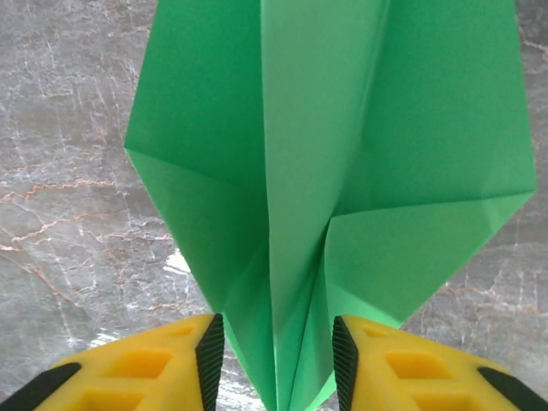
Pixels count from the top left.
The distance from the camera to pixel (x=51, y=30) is 11 centimetres.
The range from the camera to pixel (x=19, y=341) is 16 centimetres.
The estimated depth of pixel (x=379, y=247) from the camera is 9 centimetres.
